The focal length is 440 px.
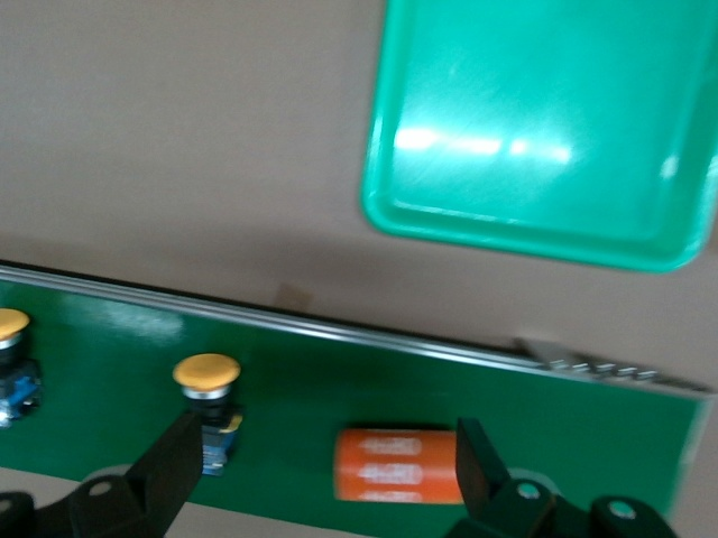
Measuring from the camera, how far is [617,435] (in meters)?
0.295

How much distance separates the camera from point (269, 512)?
318 mm

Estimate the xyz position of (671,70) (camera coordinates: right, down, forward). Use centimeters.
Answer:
(22.7, -14.8, 31.6)

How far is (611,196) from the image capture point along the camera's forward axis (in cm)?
33.4

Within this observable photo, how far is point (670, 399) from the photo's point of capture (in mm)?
289

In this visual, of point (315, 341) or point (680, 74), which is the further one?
point (680, 74)

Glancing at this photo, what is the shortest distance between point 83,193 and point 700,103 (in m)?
0.485

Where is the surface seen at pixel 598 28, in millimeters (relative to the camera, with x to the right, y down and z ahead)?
(173, -177, 314)

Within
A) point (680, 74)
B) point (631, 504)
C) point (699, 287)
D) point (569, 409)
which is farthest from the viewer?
point (699, 287)

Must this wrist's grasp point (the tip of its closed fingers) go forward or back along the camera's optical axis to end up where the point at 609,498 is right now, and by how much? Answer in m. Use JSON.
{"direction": "back", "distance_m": 0.063}

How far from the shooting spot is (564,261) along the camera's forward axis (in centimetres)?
32.8

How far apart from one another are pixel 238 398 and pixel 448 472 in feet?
0.495

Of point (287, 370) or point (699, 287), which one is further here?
point (699, 287)

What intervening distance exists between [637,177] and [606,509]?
1.015ft

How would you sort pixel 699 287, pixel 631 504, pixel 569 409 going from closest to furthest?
pixel 631 504, pixel 569 409, pixel 699 287

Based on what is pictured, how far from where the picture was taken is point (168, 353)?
11.93 inches

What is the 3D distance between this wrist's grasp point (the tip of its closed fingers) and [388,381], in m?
0.138

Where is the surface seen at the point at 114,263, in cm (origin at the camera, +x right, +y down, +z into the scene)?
(-21.1, -0.6, 36.8)

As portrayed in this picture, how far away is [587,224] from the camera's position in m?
0.339

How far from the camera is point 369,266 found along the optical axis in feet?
1.164

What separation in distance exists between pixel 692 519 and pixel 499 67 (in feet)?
1.363

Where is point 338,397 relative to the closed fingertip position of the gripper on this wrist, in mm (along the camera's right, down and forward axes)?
(-6, 28, 138)

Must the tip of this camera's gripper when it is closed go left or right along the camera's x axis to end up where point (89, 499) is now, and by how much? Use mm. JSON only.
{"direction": "left", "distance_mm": 53}

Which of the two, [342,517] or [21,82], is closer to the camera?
[342,517]

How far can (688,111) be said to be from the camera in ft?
1.049

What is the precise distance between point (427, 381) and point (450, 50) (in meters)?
0.243

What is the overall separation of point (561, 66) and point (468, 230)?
5.49 inches
